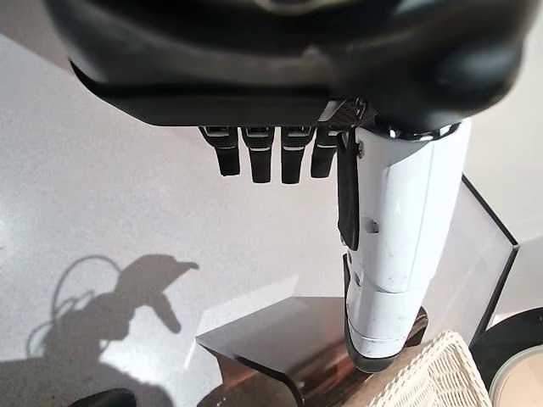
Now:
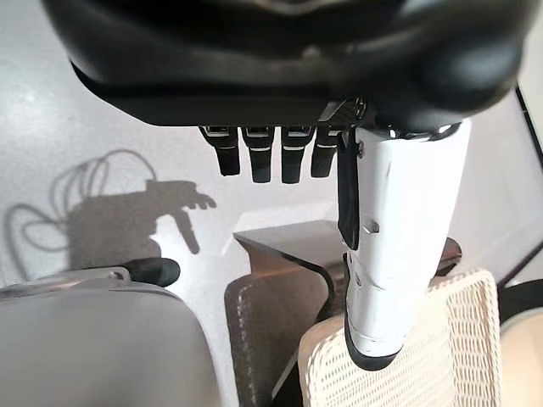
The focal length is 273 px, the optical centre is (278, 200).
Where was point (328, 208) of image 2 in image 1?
[297, 281]
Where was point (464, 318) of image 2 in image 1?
[451, 387]
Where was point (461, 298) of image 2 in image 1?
[441, 365]
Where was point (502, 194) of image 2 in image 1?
[456, 232]
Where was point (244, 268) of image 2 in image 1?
[214, 378]
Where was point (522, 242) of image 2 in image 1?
[488, 273]
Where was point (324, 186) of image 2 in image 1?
[287, 262]
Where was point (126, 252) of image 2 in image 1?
[68, 393]
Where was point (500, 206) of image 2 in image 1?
[457, 244]
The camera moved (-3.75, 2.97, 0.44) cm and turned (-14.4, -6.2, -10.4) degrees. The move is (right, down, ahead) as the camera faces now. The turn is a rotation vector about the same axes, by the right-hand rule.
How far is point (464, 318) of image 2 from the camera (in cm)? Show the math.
In image 1: (451, 387)
Lens distortion: small
Without the rotation = (451, 387) rotated by (14.4, 6.2, 10.4) degrees = (438, 335)
Disparity in x = 438 - 464 = -26 px
Pixels from centre = 438 - 278 = 160 px
Depth = (focal length * move right - pixels from centre * move ahead) / disparity = (273 * (-3.75) - 160 * 0.44) / (-26) = (-1023.75 - 70.4) / (-26) = -1094.15 / (-26) = 42.1 cm
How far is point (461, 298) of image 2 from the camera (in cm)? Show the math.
In image 1: (441, 365)
Lens distortion: small
Without the rotation = (441, 365) rotated by (14.4, 6.2, 10.4) degrees = (435, 316)
Disparity in x = 435 - 461 = -26 px
Pixels from centre = 435 - 278 = 157 px
Depth = (focal length * move right - pixels from centre * move ahead) / disparity = (273 * (-3.75) - 157 * 0.44) / (-26) = (-1023.75 - 69.08) / (-26) = -1092.83 / (-26) = 42.0 cm
